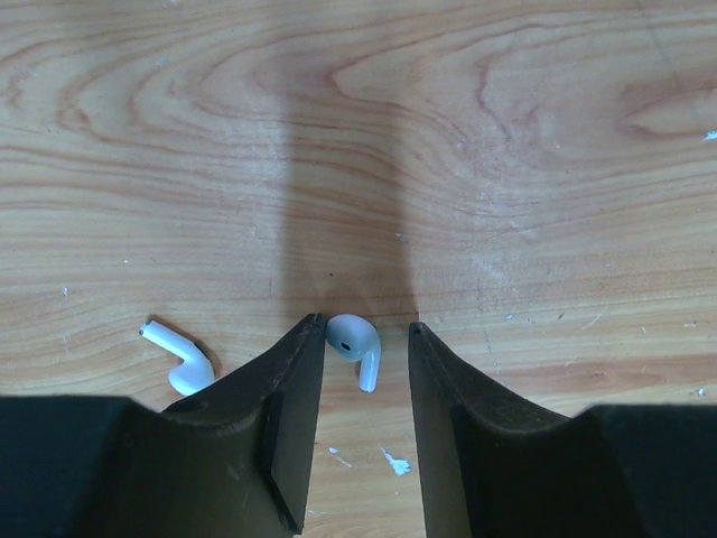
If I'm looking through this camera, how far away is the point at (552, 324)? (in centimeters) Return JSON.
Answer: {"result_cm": 15.1}
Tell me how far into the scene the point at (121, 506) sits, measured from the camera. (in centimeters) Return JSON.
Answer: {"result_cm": 3.5}
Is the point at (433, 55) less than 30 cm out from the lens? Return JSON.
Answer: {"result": true}
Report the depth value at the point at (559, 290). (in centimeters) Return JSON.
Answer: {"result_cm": 14.5}
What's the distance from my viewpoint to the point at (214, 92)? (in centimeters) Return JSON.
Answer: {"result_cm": 11.9}
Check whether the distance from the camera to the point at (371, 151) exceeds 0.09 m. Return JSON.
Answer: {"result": true}
